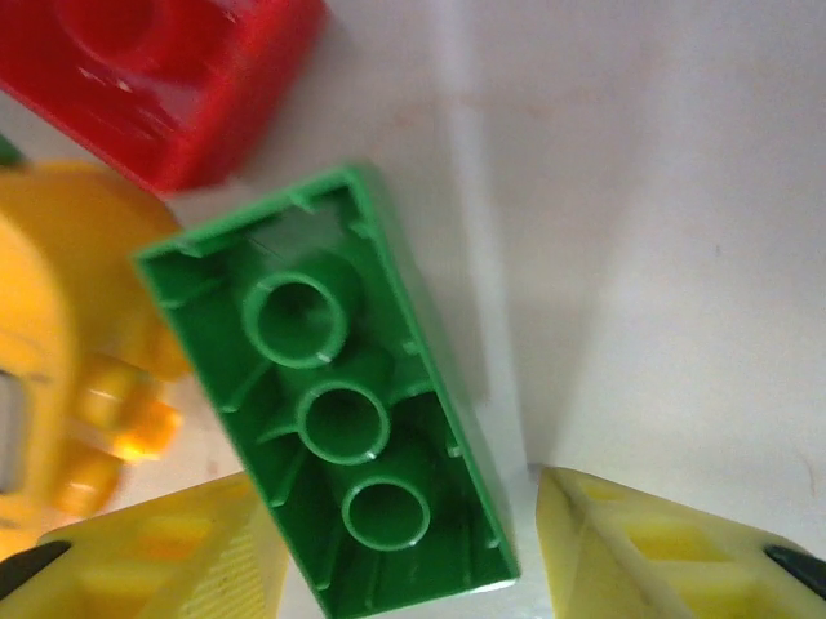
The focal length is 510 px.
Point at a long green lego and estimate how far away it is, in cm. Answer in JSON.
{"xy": [282, 297], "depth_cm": 6.8}
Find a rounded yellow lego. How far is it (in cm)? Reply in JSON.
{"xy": [90, 355], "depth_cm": 6.6}
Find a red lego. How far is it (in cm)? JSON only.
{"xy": [168, 87], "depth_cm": 6.2}
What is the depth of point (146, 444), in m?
0.083
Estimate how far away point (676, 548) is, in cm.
7.2
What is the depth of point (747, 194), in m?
0.079
